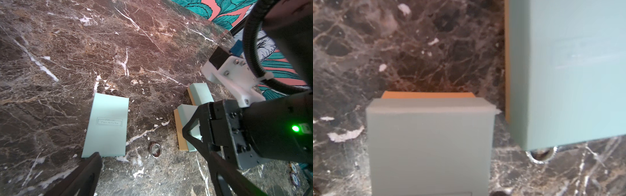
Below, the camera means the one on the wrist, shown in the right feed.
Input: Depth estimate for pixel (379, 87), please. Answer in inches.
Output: Roughly 3.8 in
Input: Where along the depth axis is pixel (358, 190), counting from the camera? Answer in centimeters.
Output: Roughly 11.5 cm
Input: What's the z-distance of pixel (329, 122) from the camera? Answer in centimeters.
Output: Roughly 9.6 cm
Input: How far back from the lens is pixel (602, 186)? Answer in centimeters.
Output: Roughly 15.6 cm
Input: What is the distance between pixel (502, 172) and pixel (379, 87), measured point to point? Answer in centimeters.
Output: Roughly 9.2 cm
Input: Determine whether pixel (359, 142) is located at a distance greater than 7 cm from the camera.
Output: Yes
